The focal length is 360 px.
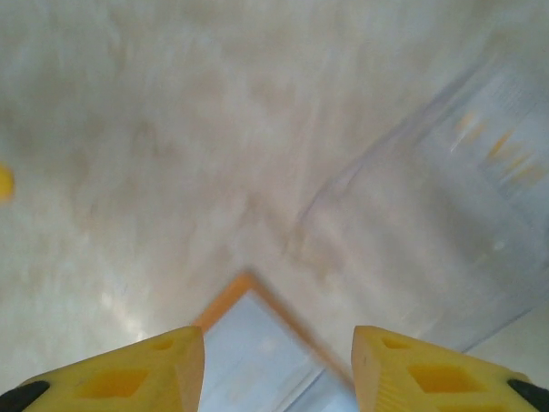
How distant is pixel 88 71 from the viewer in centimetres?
26.6

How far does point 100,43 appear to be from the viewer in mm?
269

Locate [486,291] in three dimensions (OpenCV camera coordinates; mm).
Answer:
(123, 50, 205)

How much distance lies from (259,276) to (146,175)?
0.103 metres

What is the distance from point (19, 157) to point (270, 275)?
204 mm

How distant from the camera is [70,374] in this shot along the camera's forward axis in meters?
0.067

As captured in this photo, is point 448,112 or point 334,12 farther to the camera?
point 334,12

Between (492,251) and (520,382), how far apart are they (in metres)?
0.168

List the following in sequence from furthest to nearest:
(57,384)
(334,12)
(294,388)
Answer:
1. (334,12)
2. (294,388)
3. (57,384)

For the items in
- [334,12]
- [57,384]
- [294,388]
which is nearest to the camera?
[57,384]

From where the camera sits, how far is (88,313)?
0.234m

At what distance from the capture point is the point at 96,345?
0.230 metres

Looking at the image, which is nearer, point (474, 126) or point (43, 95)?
point (474, 126)

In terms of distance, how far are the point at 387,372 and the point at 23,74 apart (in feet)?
1.067

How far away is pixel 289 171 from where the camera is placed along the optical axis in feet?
0.764

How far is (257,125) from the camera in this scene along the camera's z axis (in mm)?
241

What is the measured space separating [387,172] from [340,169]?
2.9 centimetres

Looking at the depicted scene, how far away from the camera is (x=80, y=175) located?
0.827 feet

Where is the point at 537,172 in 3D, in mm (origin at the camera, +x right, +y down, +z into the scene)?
(158, -20, 212)

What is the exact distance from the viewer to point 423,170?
221mm

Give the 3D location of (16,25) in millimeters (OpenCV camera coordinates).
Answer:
(-203, -143, 281)

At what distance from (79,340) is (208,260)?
0.100 metres

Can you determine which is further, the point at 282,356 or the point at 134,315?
the point at 134,315
